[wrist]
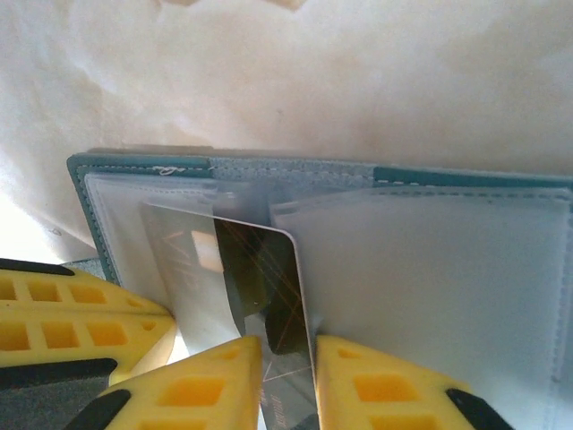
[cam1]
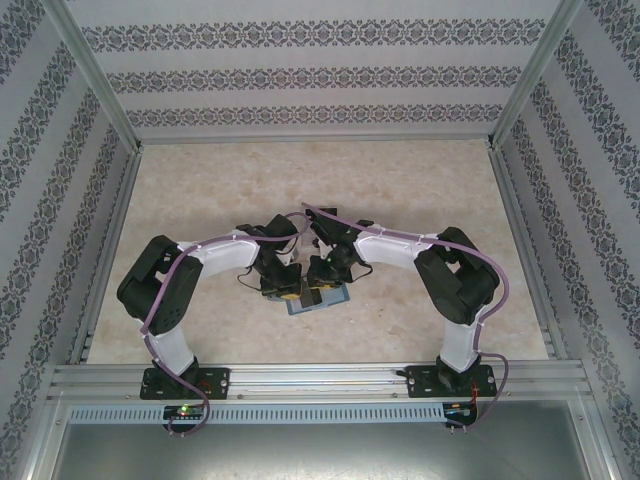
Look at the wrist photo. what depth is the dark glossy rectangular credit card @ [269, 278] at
Roughly 9.7 cm.
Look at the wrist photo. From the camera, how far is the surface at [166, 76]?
About 8.9 cm from the camera.
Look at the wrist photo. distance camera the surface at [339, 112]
7.3 cm, roughly.
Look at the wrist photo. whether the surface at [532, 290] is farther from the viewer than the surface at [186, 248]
No
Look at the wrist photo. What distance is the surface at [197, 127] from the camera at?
9.1 cm, roughly.
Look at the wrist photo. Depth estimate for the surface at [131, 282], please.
The surface at [131, 282] sits about 13.0 cm away.
